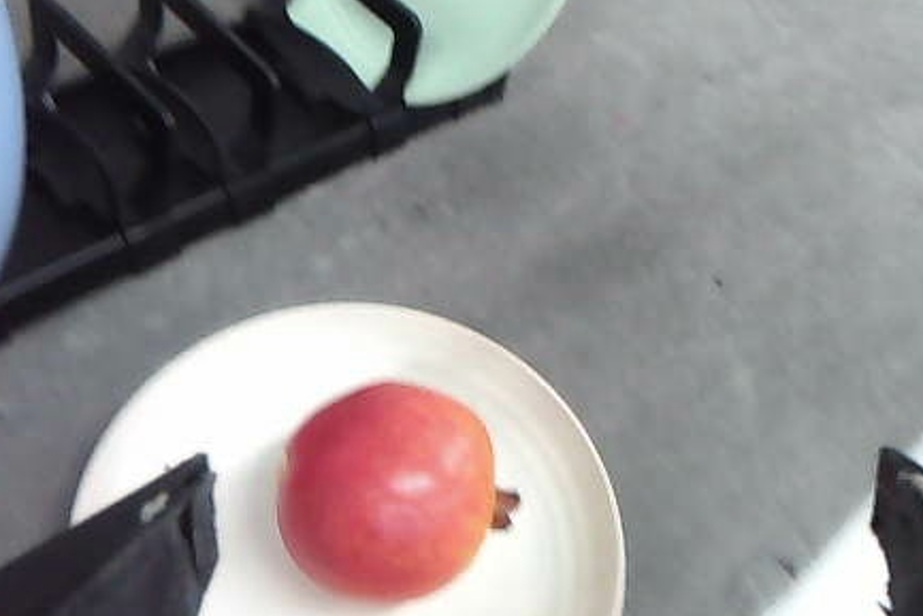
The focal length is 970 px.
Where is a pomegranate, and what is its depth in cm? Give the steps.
Pixel: (389, 499)
Edges: (283, 543), (492, 444)
Size in the image = sqrt((492 - 283)^2 + (543 - 444)^2) = 231 px
Real size ≈ 8.1 cm
Depth = focal length * real size / size in the image = 970 * 8.1 / 231 = 34.0 cm
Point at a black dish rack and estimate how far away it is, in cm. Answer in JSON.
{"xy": [167, 143], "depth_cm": 42.1}
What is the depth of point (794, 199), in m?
0.60
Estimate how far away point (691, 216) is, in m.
0.57
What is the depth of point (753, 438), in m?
0.47
